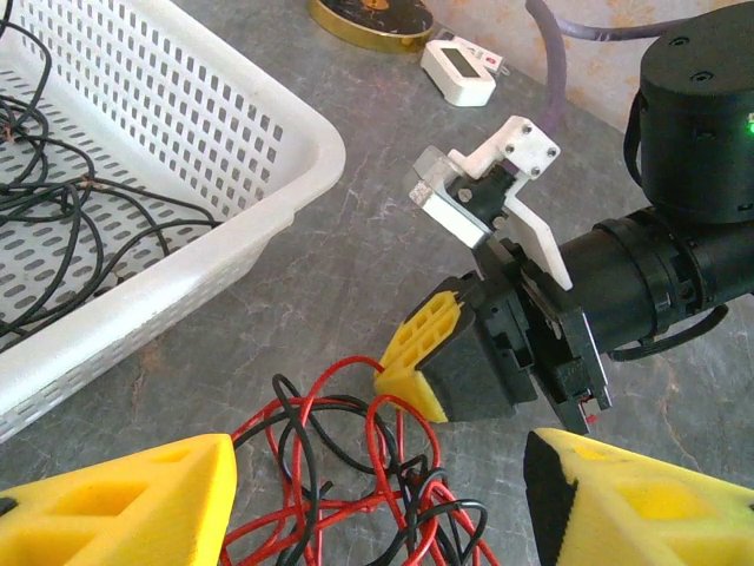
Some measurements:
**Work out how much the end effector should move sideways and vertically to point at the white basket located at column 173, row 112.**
Left by 5.1 inches, up by 1.7 inches.

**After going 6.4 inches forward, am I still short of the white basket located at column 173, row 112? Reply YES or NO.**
YES.

